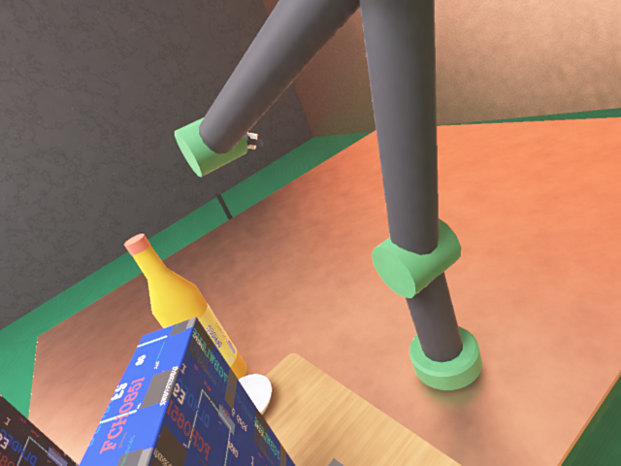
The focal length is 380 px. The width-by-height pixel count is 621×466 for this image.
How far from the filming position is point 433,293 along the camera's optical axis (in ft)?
1.46

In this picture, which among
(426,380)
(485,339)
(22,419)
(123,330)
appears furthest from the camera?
(123,330)

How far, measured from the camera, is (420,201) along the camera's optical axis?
369 mm

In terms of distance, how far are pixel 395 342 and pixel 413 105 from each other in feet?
1.34

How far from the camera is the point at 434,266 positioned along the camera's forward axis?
41.9cm

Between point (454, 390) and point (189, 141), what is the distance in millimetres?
482

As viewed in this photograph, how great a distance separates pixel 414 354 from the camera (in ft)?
1.72

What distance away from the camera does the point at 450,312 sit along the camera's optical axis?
0.47 meters

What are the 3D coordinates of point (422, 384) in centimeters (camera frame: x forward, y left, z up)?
(52.1, -15.5, -21.0)

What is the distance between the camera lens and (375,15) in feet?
0.90

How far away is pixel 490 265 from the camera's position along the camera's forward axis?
67.3 cm

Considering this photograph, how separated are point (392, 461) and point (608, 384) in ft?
0.87

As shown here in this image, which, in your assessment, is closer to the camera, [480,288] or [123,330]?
[480,288]

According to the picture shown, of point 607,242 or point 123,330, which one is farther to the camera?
point 123,330

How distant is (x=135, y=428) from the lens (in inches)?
9.40

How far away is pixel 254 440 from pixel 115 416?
5.63 inches

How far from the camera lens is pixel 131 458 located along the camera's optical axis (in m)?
0.22

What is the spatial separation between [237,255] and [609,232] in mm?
858

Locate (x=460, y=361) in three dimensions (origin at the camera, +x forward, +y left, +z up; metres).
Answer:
(0.489, -0.195, -0.167)

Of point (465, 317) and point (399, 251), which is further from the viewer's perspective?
point (465, 317)

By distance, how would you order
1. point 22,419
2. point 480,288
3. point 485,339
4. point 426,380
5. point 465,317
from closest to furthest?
point 22,419 → point 426,380 → point 485,339 → point 465,317 → point 480,288

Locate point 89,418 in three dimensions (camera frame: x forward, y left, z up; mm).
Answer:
(718, 422, -355)

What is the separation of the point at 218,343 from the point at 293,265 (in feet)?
1.13
